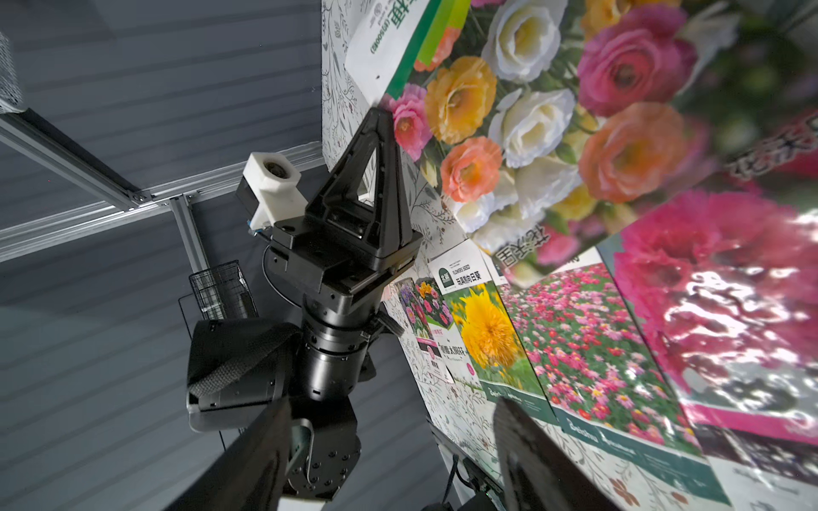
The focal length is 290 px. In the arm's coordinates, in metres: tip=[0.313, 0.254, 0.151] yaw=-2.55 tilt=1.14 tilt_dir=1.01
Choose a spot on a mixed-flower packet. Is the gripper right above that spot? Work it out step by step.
Mixed-flower packet: at (572, 109)
Going straight down, the gripper lands at: (658, 259)
Offset right in the image ≈ -0.072 m
Offset up in the image ≈ 0.039 m
Image right, in the arm's axes = (cos(yaw), sin(yaw)) = (cos(-2.55), sin(-2.55)) = (-0.830, -0.558)
Image up, in the arm's axes = (-sin(yaw), cos(yaw)) = (0.558, -0.830)
Move = offset right · image right + offset up · image up = -0.072 · (-0.830, -0.558) + 0.039 · (0.558, -0.830) = (0.082, 0.008) m
Goal = tip + move = (0.313, 0.254) + (0.082, 0.008) = (0.395, 0.262) m
Distance to move = √(0.082² + 0.008²) = 0.082 m
Lined up (within 0.02 m)? 0.082 ≥ 0.02, so no
